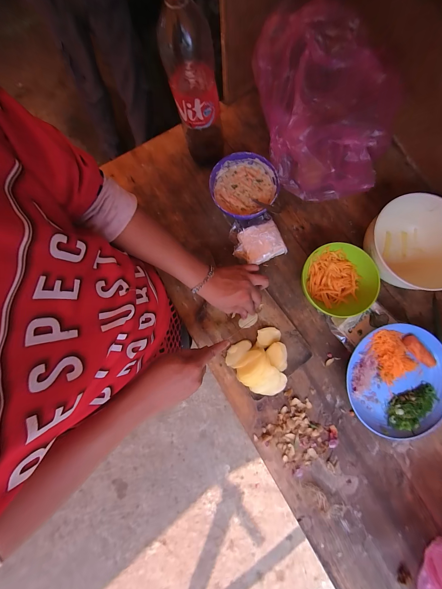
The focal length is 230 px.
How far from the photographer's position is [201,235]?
1.797ft

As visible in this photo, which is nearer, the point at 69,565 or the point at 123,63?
the point at 123,63

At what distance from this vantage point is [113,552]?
1.228 metres

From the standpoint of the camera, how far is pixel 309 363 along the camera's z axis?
50.9cm

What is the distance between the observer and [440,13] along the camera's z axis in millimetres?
329

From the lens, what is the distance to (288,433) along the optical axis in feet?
1.617

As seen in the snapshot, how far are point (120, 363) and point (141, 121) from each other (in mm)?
1181

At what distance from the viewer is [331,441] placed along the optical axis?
1.593 feet

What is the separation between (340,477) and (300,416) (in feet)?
0.448

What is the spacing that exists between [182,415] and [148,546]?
1.893 ft

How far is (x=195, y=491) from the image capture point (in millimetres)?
1241

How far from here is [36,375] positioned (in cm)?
20.9

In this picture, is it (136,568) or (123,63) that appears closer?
(123,63)

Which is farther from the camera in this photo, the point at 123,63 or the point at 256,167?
the point at 123,63

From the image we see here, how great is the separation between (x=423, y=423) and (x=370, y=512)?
0.201 m

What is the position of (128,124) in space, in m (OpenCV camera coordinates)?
(-0.447, -0.841, 1.052)

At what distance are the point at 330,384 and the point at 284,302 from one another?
198mm

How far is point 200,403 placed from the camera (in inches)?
50.80

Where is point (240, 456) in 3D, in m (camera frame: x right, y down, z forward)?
(0.107, 0.821, 1.246)

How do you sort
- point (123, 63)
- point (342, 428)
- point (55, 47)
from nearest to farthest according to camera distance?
point (342, 428) → point (123, 63) → point (55, 47)

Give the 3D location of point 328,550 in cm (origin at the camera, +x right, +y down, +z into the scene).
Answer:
(21.1, 48.8, 47.5)

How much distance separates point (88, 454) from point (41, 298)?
0.243m

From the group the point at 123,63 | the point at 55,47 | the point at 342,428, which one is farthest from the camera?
the point at 55,47
